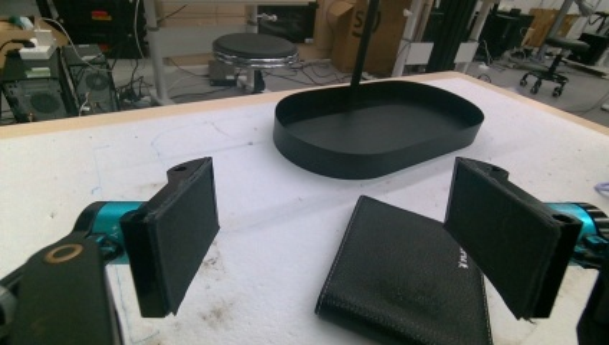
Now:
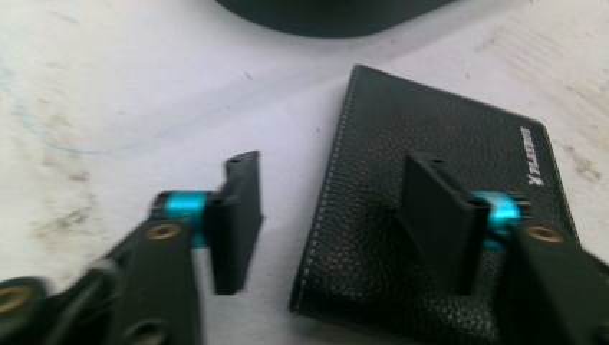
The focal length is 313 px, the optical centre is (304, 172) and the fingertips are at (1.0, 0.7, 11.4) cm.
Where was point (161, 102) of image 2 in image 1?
[252, 209]
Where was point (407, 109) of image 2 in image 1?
[389, 223]
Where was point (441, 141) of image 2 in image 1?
[408, 241]
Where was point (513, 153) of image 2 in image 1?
[453, 251]
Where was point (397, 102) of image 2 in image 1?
[383, 218]
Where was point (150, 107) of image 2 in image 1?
[246, 211]
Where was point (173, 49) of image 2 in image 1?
[259, 181]
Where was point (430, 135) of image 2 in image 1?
[401, 238]
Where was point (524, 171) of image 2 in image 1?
[457, 260]
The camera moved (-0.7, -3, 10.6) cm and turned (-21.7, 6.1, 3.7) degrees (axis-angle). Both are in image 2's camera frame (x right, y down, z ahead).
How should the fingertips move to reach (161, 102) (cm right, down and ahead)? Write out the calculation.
Match in image 1: (252, 209)
Lens distortion: small
With the camera's turn undone = (252, 209) rotated by (21.7, -6.1, -3.7) degrees = (213, 92)
Disparity in x = 213 − 161 = 52 px
Pixels from centre = 213 − 304 = -91 px
Depth = (focal length × move right − pixels from centre × move ahead) / disparity = (313 × (-0.7) − (-91) × 10.6) / 52 = (-219.1 − (-964.6)) / 52 = 745.5 / 52 = 14.3 cm
Right of the camera = (x − centre x) × depth / focal length = (161 − 304) × 14.3 / 313 = -6.5 cm
Down from the camera = (y − centre y) × depth / focal length = (102 − 172) × 14.3 / 313 = -3.2 cm
Offset = (right, down, depth) − fingertips = (-6.5, -3.2, 14.3) − (1.0, 0.7, 11.4) = (-7.5, -3.9, 2.9) cm
Would the fingertips close on that exact spot? no
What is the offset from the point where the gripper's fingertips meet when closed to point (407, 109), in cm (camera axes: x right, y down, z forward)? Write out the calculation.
Match in image 1: (389, 223)
Lens distortion: small
With the camera's turn undone = (389, 223) rotated by (21.7, -6.1, -3.7) degrees = (354, 99)
Disparity in x = 354 − 407 = -53 px
Pixels from centre = 354 − 304 = 50 px
Depth = (focal length × move right − pixels from centre × move ahead) / disparity = (313 × (-0.7) − 50 × 10.6) / (-53) = (-219.1 − 530) / (-53) = -749.1 / (-53) = 14.1 cm
Right of the camera = (x − centre x) × depth / focal length = (407 − 304) × 14.1 / 313 = 4.6 cm
Down from the camera = (y − centre y) × depth / focal length = (109 − 172) × 14.1 / 313 = -2.8 cm
Offset = (right, down, depth) − fingertips = (4.6, -2.8, 14.1) − (1.0, 0.7, 11.4) = (3.6, -3.5, 2.7) cm
Would the fingertips close on that exact spot? no
